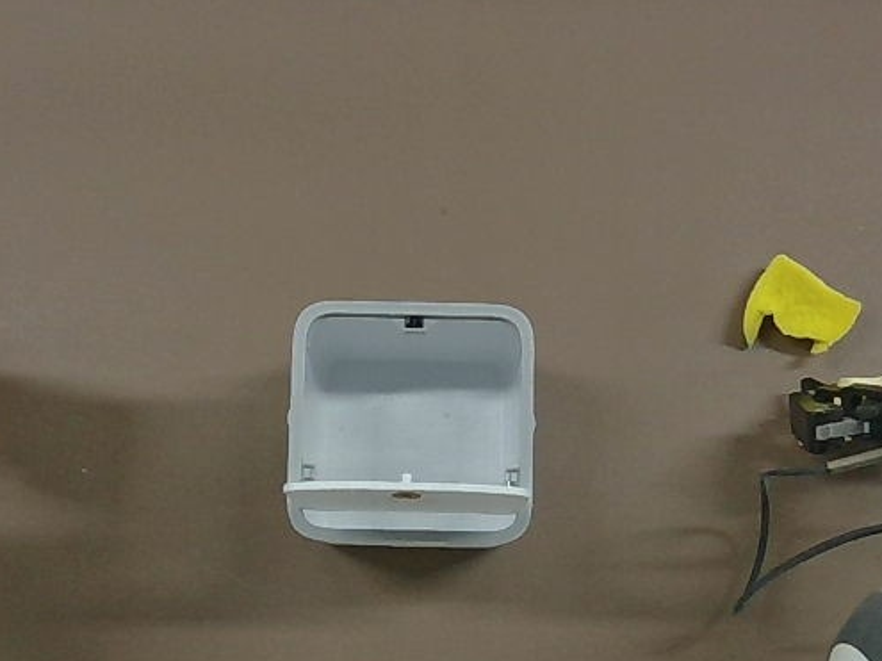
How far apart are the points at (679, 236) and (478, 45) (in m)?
0.211
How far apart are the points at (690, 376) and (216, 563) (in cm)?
36.6
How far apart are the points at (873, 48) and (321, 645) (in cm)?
60.9
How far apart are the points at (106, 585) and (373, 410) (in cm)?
22.6
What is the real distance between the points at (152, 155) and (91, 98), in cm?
6.8
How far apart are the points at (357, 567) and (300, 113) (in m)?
0.344
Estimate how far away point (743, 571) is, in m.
0.856
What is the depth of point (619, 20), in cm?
92.9
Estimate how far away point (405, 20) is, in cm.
92.7
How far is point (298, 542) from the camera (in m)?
0.862
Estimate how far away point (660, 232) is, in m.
0.903
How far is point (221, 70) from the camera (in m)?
0.922
